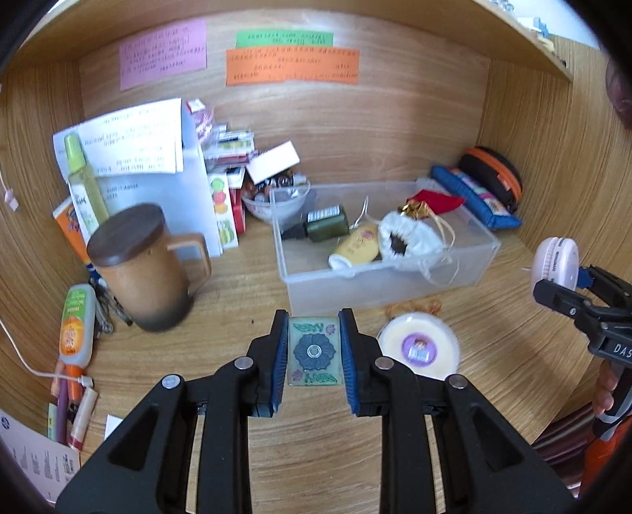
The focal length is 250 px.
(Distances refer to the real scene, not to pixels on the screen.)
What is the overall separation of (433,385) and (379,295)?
177 millimetres

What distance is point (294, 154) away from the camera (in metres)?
0.317

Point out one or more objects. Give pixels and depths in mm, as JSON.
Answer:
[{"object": "tile", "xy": [314, 351], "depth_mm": 105}, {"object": "bin", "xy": [379, 277], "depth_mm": 220}, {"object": "tub", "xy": [418, 346], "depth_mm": 161}]

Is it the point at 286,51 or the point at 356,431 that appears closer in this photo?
the point at 356,431

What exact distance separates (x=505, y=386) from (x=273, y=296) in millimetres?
287

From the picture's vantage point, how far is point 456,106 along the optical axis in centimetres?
37.4

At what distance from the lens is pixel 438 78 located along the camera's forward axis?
33.0 cm

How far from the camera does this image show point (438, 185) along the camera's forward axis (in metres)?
0.449

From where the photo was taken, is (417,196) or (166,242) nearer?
(166,242)

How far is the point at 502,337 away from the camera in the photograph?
22.3cm

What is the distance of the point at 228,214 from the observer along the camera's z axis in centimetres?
29.8

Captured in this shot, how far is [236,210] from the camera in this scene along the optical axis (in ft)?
1.015

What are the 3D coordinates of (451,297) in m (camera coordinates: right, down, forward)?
(0.172, 0.052, 0.272)

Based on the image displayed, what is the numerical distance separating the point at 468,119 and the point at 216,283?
579 millimetres

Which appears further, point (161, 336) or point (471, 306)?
point (471, 306)

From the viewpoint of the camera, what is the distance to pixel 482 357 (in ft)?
0.679

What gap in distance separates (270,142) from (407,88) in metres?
0.268

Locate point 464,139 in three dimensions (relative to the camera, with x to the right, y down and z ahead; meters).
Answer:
(0.337, -0.264, 0.430)
